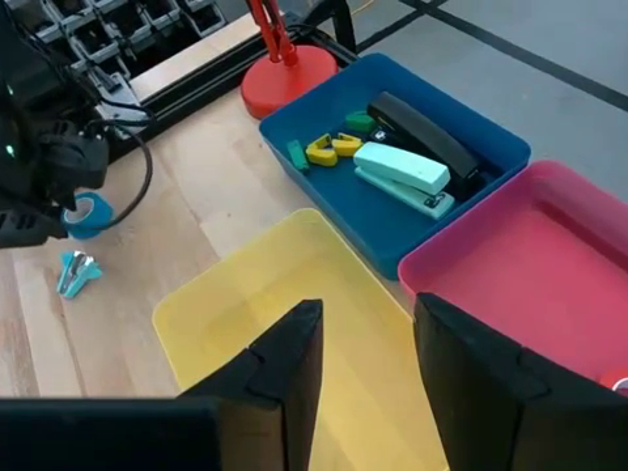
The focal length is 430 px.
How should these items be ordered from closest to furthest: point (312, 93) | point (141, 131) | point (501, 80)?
point (312, 93), point (141, 131), point (501, 80)

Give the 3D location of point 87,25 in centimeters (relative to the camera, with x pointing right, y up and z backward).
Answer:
(-101.9, 94.3, -192.4)

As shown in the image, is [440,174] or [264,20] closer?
[440,174]

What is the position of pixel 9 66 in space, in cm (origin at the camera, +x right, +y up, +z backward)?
(-34.6, 19.3, -49.0)

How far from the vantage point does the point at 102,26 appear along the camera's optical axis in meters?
1.949

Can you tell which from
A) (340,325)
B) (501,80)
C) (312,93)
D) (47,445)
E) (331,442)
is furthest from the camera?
(501,80)

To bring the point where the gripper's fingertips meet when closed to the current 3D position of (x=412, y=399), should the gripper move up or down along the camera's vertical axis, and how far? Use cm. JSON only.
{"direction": "down", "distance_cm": 12.1}

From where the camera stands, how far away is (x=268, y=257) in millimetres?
434

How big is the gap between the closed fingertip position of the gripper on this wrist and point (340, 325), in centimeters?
31.3

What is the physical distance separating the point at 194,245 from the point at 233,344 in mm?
146

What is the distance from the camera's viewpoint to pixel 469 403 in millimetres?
72

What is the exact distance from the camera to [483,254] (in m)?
0.415

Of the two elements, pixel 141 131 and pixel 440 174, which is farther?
pixel 141 131

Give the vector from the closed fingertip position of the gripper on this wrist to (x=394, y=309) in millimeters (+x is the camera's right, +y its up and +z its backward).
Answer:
(55, -43, -248)

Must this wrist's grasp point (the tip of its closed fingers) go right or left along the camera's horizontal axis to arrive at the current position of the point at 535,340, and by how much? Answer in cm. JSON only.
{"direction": "right", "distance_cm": 17.9}

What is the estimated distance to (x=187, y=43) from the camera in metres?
2.172

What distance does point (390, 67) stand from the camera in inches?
20.53

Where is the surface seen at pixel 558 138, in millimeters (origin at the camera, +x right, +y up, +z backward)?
(879, 351, -1497)

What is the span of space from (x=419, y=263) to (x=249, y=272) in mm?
170

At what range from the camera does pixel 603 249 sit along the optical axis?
0.382m

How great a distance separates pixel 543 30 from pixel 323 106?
71.58 inches

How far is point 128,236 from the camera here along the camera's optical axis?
1.812 ft

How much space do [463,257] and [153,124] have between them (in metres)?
0.495

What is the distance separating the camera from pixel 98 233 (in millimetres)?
569

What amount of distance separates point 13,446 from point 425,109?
51.6 cm

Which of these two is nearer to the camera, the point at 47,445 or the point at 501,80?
the point at 47,445

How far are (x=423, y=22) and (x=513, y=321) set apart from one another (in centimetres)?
212.2
